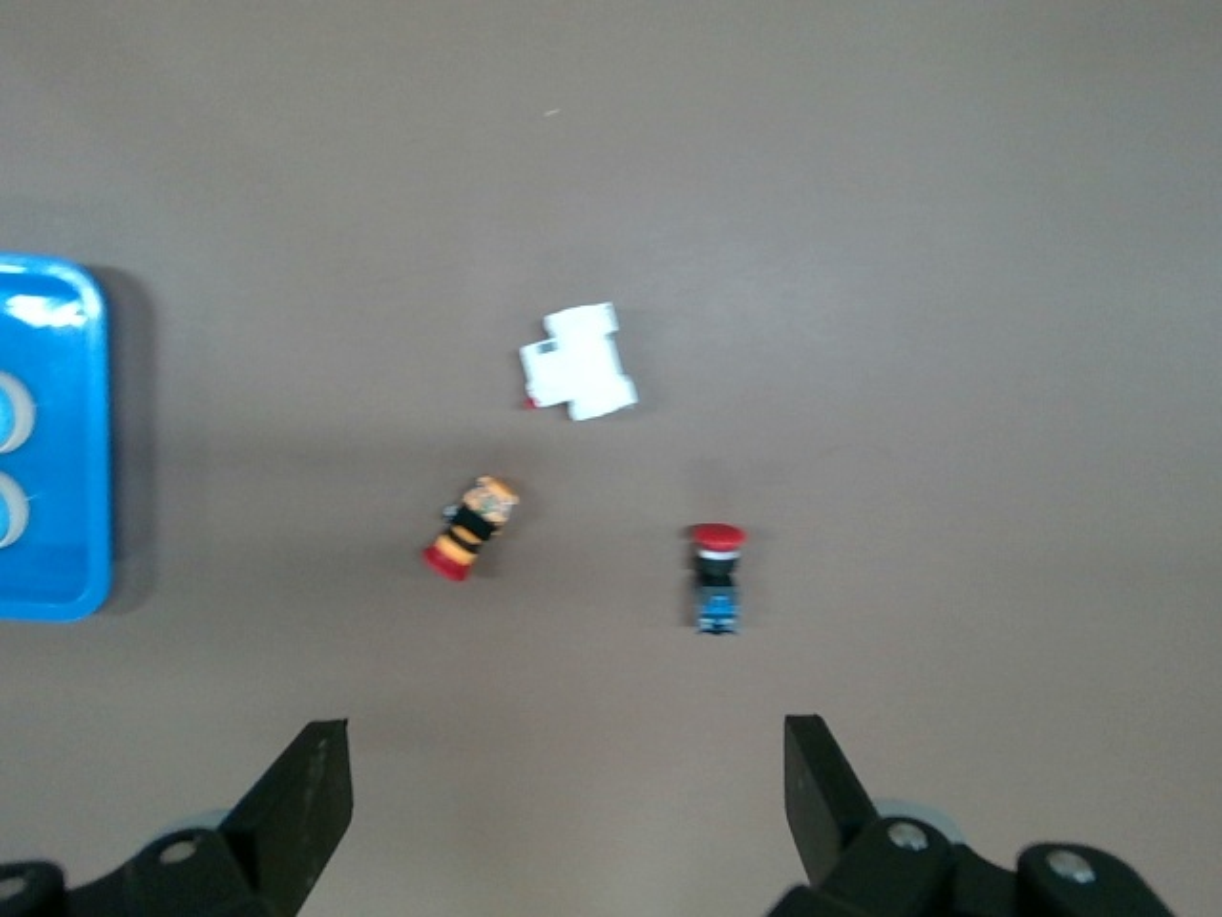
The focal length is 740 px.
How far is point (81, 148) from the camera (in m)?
0.526
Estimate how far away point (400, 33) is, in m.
0.519
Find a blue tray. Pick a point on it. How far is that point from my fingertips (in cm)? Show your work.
Where the fingertips would meet: pixel (566, 730), depth ≈ 16.4 cm
Blue tray: pixel (52, 310), depth ≈ 53.8 cm
Ahead = object depth − fingertip depth = 53.8 − 16.4 = 37.4 cm
Right of the fingertips ≈ -40.3 cm
Down from the fingertips ≈ -17.1 cm
Straight-line distance = √(ahead² + right² + down²) = √(37.4² + (-40.3)² + (-17.1)²) = 57.6 cm
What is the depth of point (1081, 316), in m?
0.553
